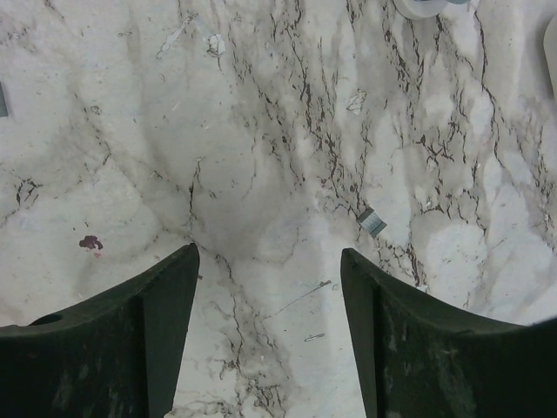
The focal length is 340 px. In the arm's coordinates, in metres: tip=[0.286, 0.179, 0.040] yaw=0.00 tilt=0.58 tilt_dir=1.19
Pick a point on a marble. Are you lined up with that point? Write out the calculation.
Marble: at (237, 128)
Going straight down, the gripper lands at: (257, 232)
Gap right in the image ≈ -0.007 m
Gap up in the image ≈ 0.052 m
Image right, in the arm's axes = (cos(yaw), sin(yaw)) = (cos(0.00), sin(0.00)) = (1.000, 0.000)
Image up, in the arm's axes = (-sin(yaw), cos(yaw)) = (0.000, 1.000)
Move = gap right · image right + gap up · image up = -0.007 · (1.000, 0.000) + 0.052 · (0.000, 1.000) = (-0.007, 0.052) m
Goal = tip + move = (0.286, 0.179) + (-0.007, 0.052) = (0.279, 0.231) m
Length of the move = √((-0.007)² + 0.052²) = 0.052 m
Lined up (within 0.02 m)? 0.052 ≥ 0.02, so no
